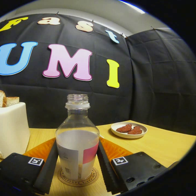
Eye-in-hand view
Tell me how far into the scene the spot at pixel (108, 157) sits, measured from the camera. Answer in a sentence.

In this image, the depth of the spot at pixel (108, 157) is roughly 8 cm.

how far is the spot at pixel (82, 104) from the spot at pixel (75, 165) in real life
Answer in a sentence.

The estimated distance from the spot at pixel (82, 104) to the spot at pixel (75, 165) is 10 cm.

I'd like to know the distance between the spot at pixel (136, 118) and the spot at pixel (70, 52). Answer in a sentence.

A straight line from the spot at pixel (136, 118) to the spot at pixel (70, 52) would be 100 cm long.

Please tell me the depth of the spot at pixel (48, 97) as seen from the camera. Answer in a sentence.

Along the camera's viewing axis, the spot at pixel (48, 97) is 45 cm out.

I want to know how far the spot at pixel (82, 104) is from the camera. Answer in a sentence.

The distance from the camera to the spot at pixel (82, 104) is 11 cm.

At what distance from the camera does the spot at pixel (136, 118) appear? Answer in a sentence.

In camera coordinates, the spot at pixel (136, 118) has a depth of 96 cm.

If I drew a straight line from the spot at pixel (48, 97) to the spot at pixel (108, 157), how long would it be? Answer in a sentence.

The spot at pixel (48, 97) and the spot at pixel (108, 157) are 48 cm apart.

